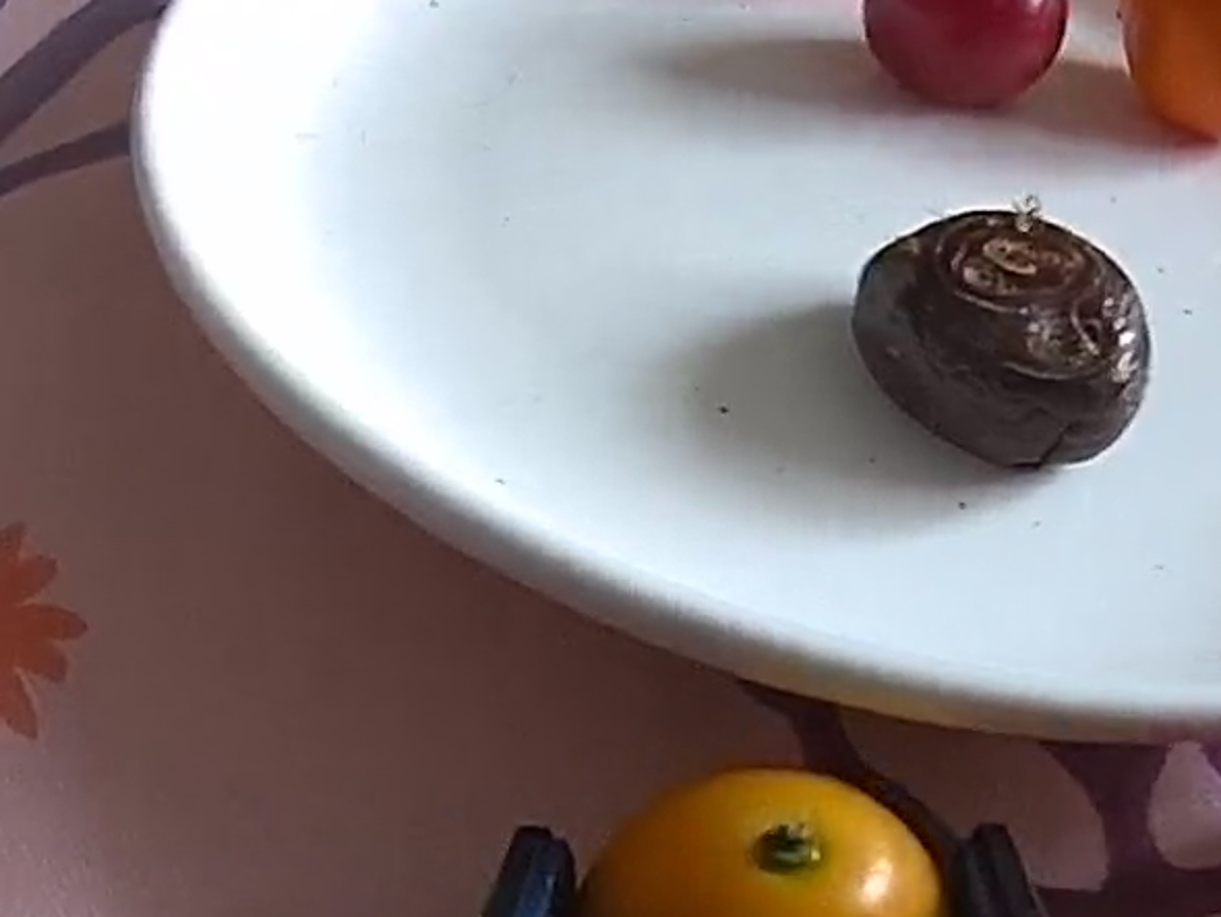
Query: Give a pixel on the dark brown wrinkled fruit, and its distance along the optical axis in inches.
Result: (x=1004, y=342), 6 inches
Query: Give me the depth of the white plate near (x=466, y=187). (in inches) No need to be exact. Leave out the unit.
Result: 8
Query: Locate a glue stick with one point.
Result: no glue stick in this image
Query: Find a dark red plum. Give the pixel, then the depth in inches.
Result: (x=967, y=5), 8 inches
